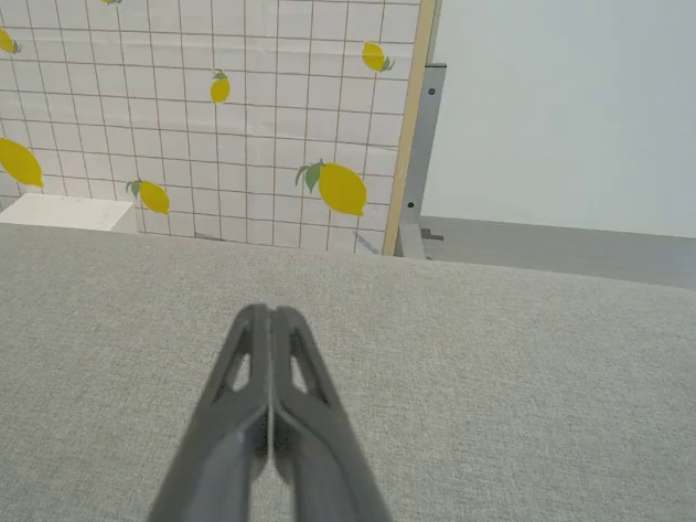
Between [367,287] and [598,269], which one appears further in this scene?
[598,269]

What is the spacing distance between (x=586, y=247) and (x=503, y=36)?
0.462m

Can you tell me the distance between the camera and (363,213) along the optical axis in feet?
3.130

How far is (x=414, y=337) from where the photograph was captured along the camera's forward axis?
0.351m

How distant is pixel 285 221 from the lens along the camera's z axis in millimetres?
971

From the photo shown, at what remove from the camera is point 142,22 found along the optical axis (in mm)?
802

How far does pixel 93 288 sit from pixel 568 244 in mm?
1029

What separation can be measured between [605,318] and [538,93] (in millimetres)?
714

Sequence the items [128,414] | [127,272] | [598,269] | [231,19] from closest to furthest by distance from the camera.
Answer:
[128,414], [127,272], [231,19], [598,269]

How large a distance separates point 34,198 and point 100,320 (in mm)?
781

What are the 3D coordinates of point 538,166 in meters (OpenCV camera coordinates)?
(0.347, -0.174, 1.084)

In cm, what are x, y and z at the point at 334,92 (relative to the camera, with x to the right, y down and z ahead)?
(-2.1, -25.8, 85.1)

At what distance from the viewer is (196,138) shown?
89.6cm

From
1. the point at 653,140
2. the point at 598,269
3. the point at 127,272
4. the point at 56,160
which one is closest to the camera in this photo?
the point at 127,272

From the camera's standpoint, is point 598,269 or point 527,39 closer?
point 527,39

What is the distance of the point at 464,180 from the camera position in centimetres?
110.5

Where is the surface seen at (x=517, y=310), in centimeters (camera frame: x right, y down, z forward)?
(11.4, 3.4, 39.5)

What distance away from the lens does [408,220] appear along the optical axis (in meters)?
1.117

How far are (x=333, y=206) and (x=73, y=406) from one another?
719mm

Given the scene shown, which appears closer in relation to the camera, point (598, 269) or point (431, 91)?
point (431, 91)

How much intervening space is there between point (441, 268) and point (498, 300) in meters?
0.054

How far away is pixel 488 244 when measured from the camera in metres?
1.185

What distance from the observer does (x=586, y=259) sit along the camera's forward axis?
3.916 ft
